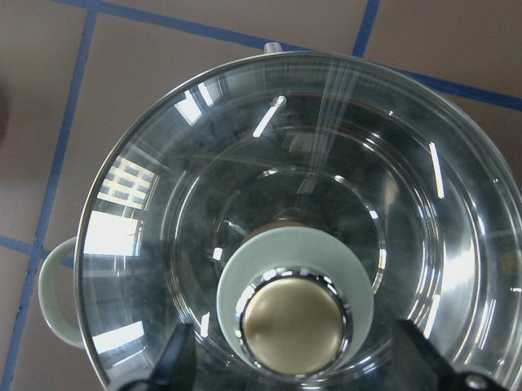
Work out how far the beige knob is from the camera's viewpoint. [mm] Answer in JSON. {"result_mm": 140}
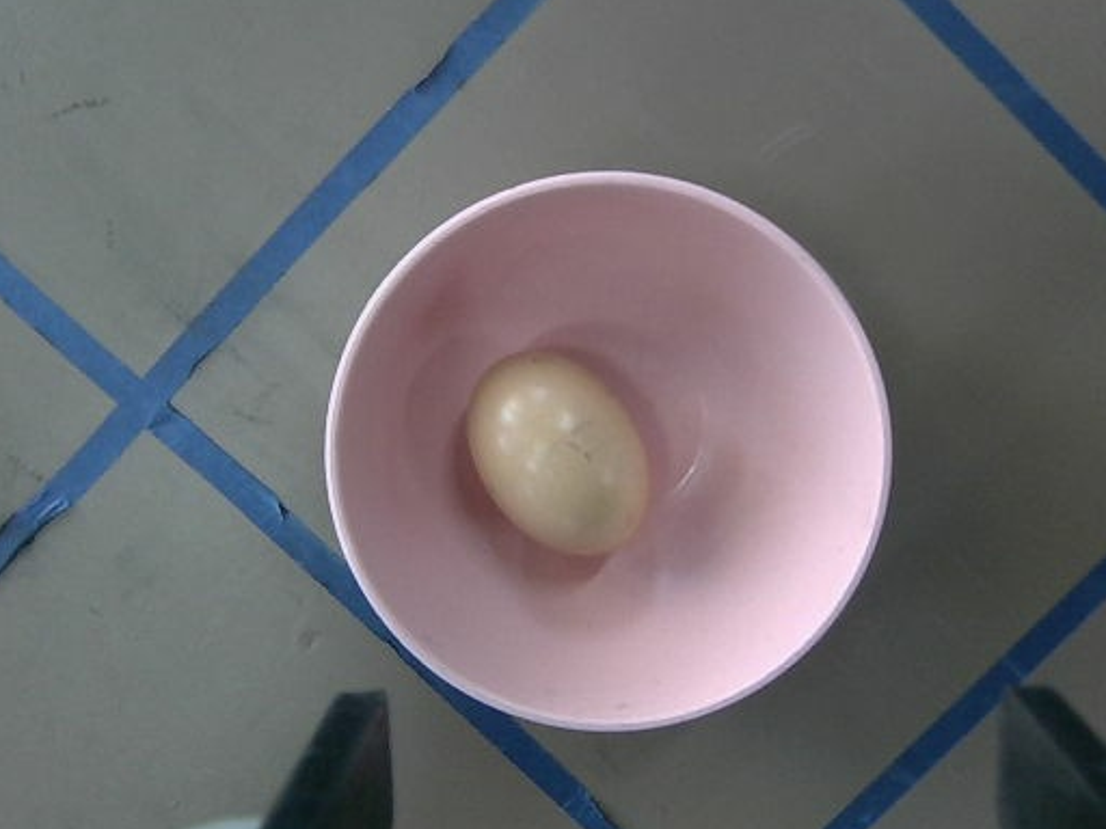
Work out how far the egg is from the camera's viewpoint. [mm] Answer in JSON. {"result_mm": 264}
